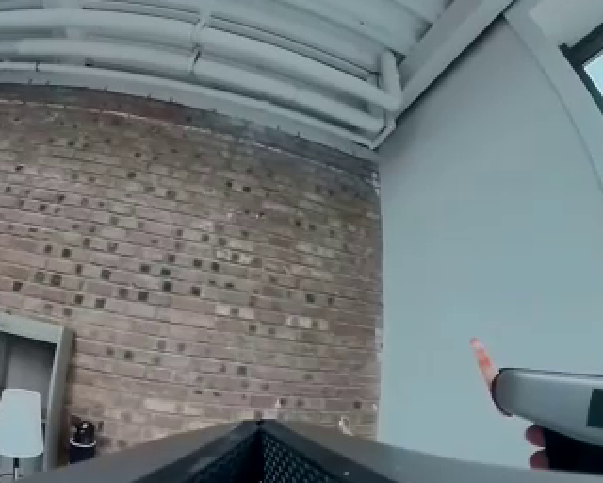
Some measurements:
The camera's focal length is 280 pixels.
I want to know how far pixel (279,393) is from the camera. The camera is 106 cm from pixel (279,393).
Let me know whether pixel (157,395) is farther from the camera than 40 cm. Yes or no? Yes.
Depth to pixel (208,419), please. Somewhere near 90 cm.
i need the depth for pixel (347,112) Around 140 cm.
Would pixel (274,125) be more than 300 cm from the camera in this shot? Yes or no? No.
